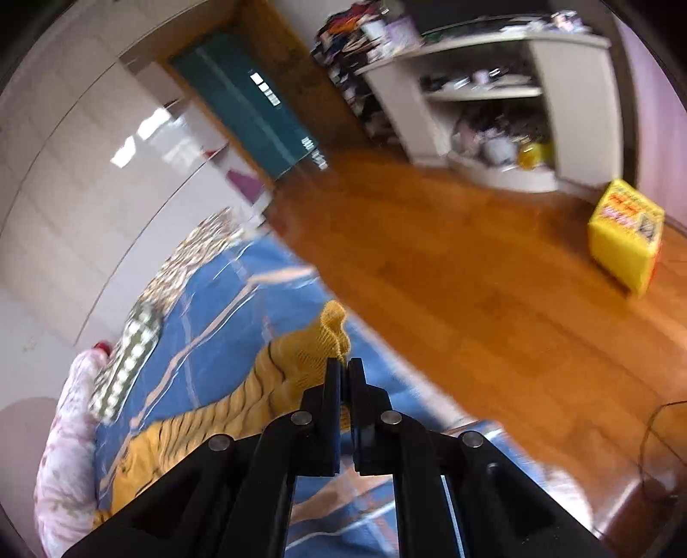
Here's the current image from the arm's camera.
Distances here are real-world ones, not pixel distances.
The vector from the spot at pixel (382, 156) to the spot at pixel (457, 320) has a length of 131.3 centimeters.
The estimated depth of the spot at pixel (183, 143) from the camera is 152.7 centimeters.
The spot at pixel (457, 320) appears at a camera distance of 70.4 centimeters.
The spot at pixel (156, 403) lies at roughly 41.2 centimeters from the camera.
